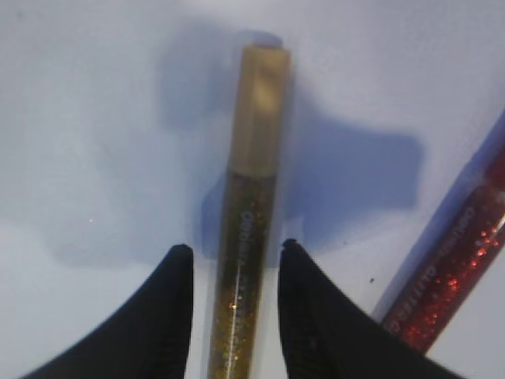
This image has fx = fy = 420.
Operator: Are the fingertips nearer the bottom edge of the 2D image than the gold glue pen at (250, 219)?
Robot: Yes
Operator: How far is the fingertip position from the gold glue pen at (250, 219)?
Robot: Approx. 1.7 centimeters
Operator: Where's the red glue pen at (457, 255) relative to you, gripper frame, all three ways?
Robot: Right 6.1 centimeters, then up 0.6 centimeters, then forward 0.1 centimeters
